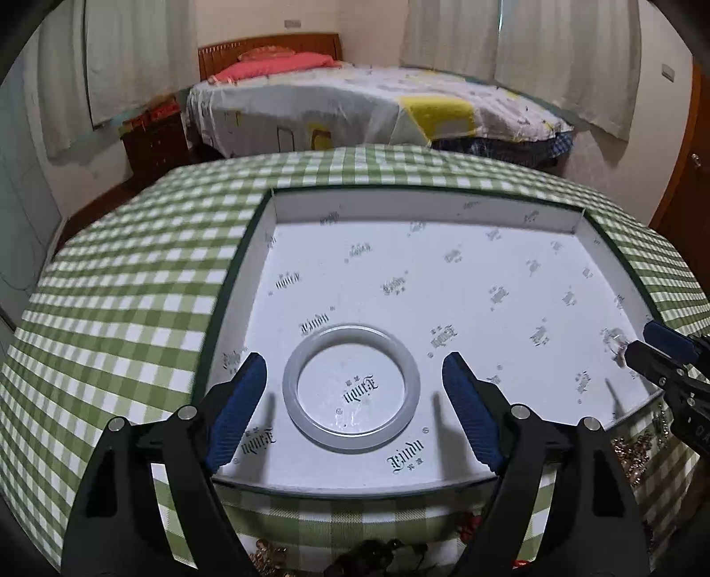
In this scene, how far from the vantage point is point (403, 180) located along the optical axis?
0.283 m

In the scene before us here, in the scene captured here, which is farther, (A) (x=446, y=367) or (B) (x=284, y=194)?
(B) (x=284, y=194)

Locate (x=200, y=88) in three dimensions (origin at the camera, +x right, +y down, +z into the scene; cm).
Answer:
(-105.8, -134.7, 127.3)

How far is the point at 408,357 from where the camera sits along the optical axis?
0.139 meters

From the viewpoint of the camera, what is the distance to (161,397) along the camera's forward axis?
0.124 metres

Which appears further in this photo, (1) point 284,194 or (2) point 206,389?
(1) point 284,194

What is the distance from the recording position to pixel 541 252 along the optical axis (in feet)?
0.700

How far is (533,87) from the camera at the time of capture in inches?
39.31

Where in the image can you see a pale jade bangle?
(289, 391)

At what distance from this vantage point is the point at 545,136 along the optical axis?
0.831 meters

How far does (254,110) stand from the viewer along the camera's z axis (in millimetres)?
744

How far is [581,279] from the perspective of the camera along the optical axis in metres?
0.191

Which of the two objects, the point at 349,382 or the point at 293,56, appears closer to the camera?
the point at 349,382

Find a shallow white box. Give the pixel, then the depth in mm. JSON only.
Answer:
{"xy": [426, 211], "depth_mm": 230}

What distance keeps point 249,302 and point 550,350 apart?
20.3 cm

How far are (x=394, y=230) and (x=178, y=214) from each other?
0.241 meters

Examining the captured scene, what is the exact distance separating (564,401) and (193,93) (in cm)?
227.9

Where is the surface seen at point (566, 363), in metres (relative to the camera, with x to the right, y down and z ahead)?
(0.142, 0.052, 0.138)

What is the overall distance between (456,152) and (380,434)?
1.867 ft
